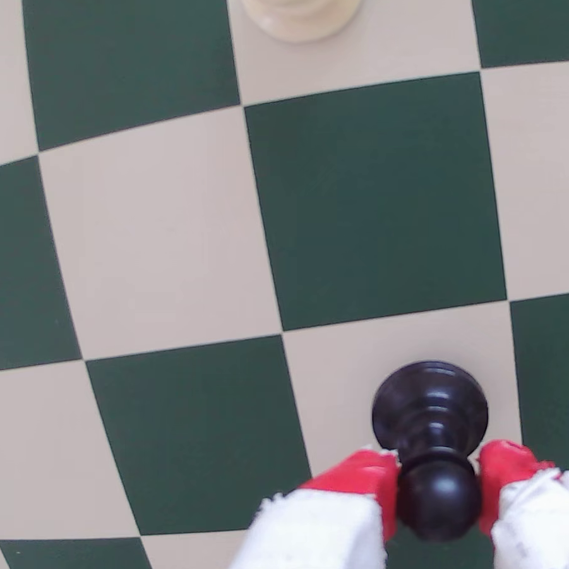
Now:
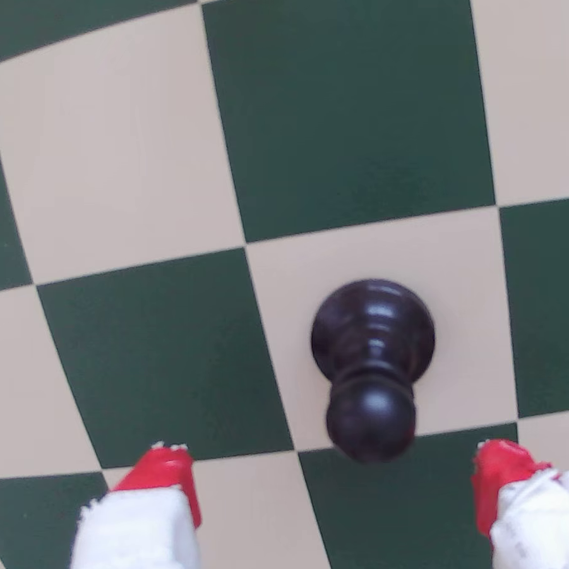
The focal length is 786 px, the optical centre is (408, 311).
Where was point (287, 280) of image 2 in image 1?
[319, 366]
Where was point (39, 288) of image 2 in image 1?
[88, 363]
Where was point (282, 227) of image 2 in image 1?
[318, 317]
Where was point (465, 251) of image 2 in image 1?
[481, 341]
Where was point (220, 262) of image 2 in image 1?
[258, 347]
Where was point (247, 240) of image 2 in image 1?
[284, 328]
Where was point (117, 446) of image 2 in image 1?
[157, 515]
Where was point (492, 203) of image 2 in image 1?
[503, 297]
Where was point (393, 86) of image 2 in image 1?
[417, 192]
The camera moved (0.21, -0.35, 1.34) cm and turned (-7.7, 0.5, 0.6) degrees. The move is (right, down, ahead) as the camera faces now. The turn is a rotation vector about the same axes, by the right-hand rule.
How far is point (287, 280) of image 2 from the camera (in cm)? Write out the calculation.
Same point in image 1: (319, 366)
Lens distortion: small
Without the rotation = (319, 366) rotated by (7.7, -0.5, -0.6) degrees = (312, 261)
Parallax in x = 312 - 287 = 25 px
Pixels from centre = 312 - 408 = -96 px
Depth = (focal length * move right - pixels from centre * move ahead) / parallax = (786 * 0.21 - (-96) * 1.34) / 25 = (165.06 - (-128.64)) / 25 = 293.7 / 25 = 11.7 cm
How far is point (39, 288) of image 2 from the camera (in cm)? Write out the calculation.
Same point in image 1: (88, 363)
Lens distortion: too large to triangulate
Estimated depth ~ 11.5 cm
